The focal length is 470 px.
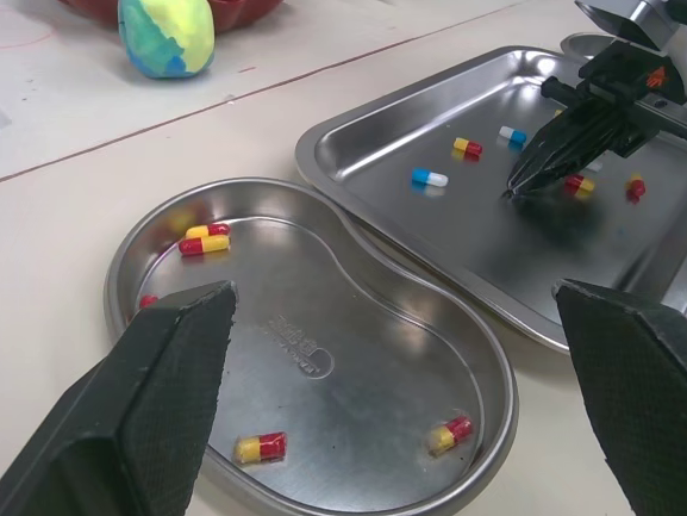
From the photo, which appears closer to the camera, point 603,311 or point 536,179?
point 603,311

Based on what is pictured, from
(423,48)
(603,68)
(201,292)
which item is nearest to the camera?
(201,292)

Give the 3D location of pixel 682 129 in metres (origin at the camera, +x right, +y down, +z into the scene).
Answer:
(0.178, -0.067, 0.236)

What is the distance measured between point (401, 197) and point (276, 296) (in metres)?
0.103

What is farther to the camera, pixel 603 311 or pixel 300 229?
pixel 300 229

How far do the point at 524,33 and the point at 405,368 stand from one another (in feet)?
1.488

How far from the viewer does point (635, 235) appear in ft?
0.862

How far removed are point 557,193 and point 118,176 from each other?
0.856 ft

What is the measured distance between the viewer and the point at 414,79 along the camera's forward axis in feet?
1.267

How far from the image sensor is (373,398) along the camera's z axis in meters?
0.179

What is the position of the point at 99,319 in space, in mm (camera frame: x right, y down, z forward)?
(-98, 25, 190)

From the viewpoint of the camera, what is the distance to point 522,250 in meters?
0.248

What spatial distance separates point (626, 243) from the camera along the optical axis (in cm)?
25.7

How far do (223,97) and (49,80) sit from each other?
0.404 feet

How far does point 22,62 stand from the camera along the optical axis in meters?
0.348

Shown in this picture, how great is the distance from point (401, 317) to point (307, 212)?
0.074 metres

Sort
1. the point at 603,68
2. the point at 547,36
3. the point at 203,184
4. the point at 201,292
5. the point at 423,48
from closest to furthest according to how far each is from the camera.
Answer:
the point at 201,292
the point at 203,184
the point at 603,68
the point at 423,48
the point at 547,36

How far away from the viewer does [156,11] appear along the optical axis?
0.306 m

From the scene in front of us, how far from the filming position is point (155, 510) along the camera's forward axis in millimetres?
65

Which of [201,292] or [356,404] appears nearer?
[201,292]

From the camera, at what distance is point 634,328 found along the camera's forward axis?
7.2cm

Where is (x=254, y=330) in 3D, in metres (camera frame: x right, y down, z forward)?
(-0.037, 0.031, 0.198)

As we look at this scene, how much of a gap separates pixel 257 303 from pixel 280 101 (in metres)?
0.184
